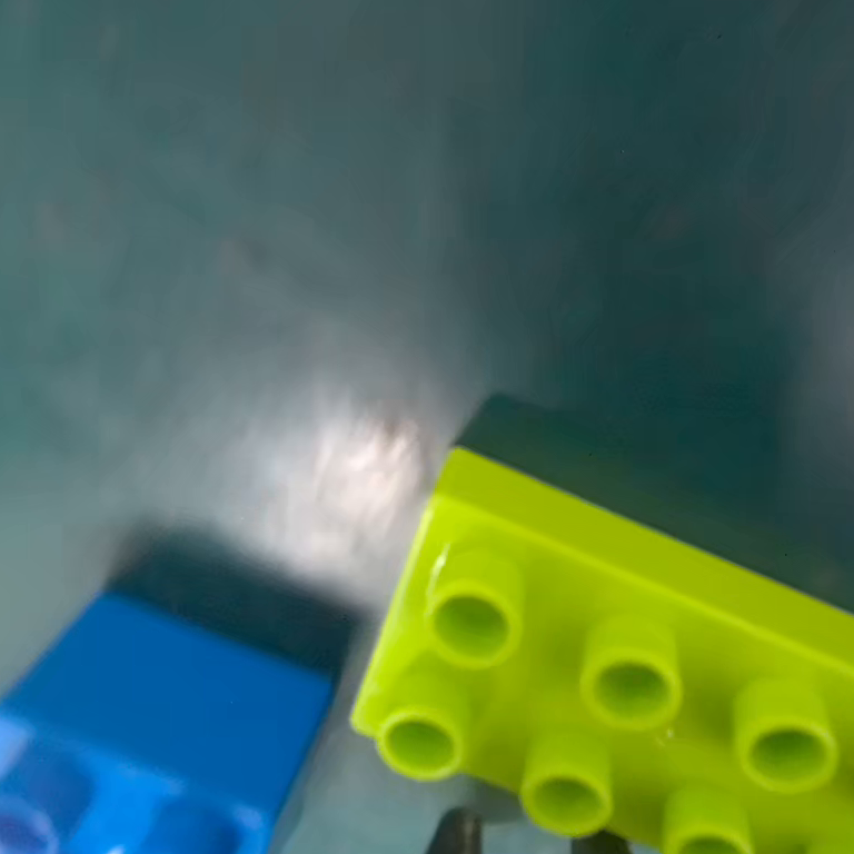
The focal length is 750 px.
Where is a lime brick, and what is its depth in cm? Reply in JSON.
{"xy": [688, 699], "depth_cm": 7.2}
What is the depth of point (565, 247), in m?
0.069
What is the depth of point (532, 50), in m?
0.063
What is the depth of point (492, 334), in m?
0.073
